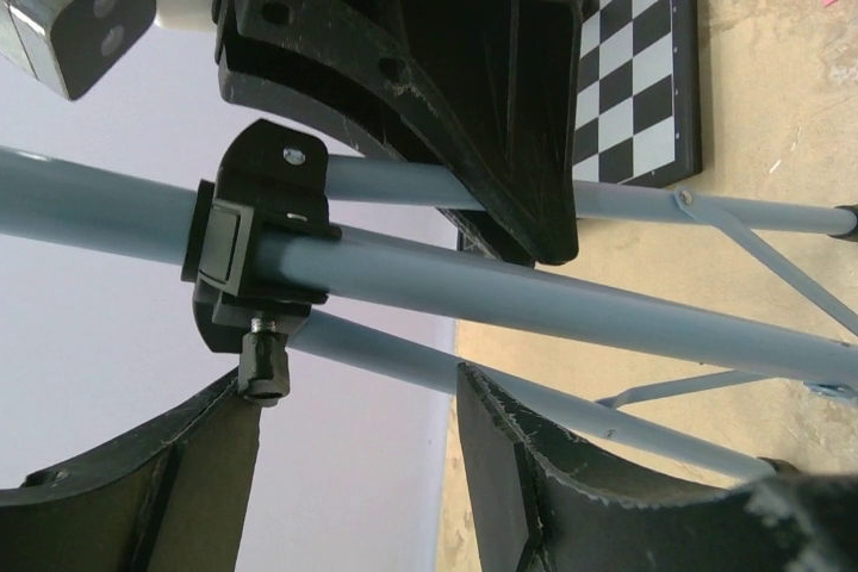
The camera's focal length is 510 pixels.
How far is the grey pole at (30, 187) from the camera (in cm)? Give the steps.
Physical span ≈ 1.8 cm
Edge pixels: (22, 236), (37, 155)
Apparent span = sqrt((37 - 22)^2 + (236 - 155)^2) = 82 px
Depth = focal length * physical span / apparent span = 510 * 1.8 / 82 = 11.2 cm
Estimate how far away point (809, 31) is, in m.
0.313
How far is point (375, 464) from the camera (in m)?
0.617
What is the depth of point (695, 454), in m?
0.223
